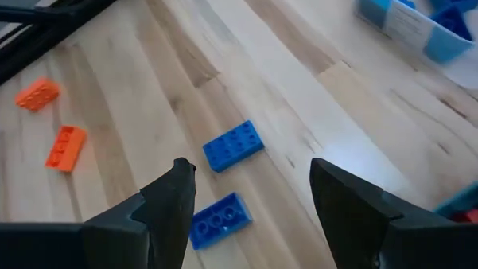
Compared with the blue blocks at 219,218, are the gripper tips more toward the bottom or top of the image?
Top
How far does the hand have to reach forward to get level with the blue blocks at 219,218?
Around 4.9 in
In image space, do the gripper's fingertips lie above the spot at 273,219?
Yes
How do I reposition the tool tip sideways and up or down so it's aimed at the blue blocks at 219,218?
0.7 in left, 5.0 in down
